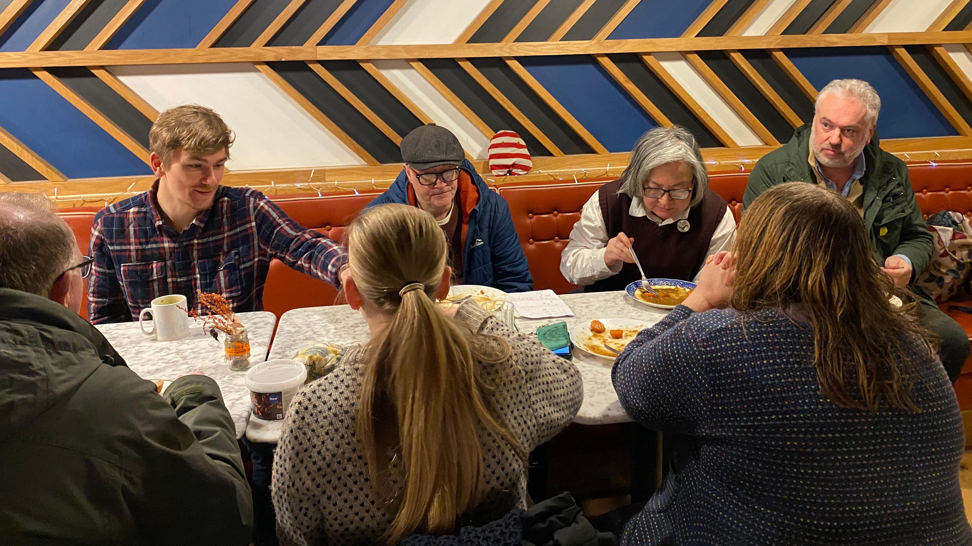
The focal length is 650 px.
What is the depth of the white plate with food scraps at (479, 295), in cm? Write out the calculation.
Opposite edges: (450, 287), (503, 302)
Physical size ~ 17.8 cm
Apparent size = sqrt((503 - 450)**2 + (302 - 287)**2) = 55 px
Depth = focal length * physical size / apparent size = 650 * 17.8 / 55 = 210.4 cm
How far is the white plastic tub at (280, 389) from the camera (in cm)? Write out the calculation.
Opposite edges: (276, 359), (276, 420)
Physical size ~ 12.9 cm
Apparent size = 420 - 359 = 61 px
Depth = focal length * physical size / apparent size = 650 * 12.9 / 61 = 137.5 cm
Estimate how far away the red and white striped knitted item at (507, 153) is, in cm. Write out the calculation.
Opposite edges: (509, 130), (509, 175)
Physical size ~ 24.8 cm
Apparent size = 175 - 130 = 45 px
Depth = focal length * physical size / apparent size = 650 * 24.8 / 45 = 358.2 cm
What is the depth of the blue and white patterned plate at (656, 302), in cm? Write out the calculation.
Opposite edges: (627, 285), (693, 289)
Physical size ~ 23.1 cm
Apparent size = sqrt((693 - 627)**2 + (289 - 285)**2) = 66 px
Depth = focal length * physical size / apparent size = 650 * 23.1 / 66 = 227.5 cm
